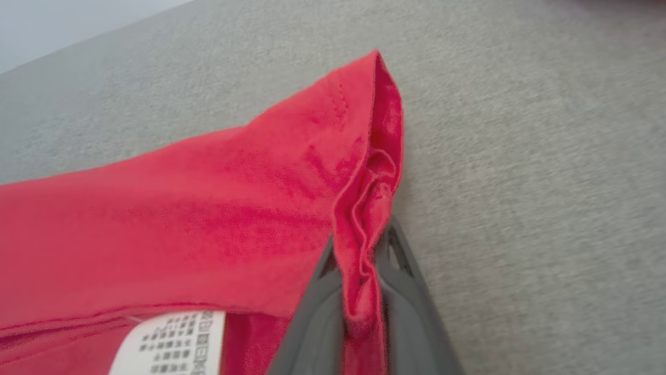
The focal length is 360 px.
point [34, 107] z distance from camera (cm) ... 25.7
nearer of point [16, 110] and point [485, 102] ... point [485, 102]
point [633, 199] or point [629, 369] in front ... point [629, 369]
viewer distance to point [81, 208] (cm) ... 15.8
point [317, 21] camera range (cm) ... 22.4
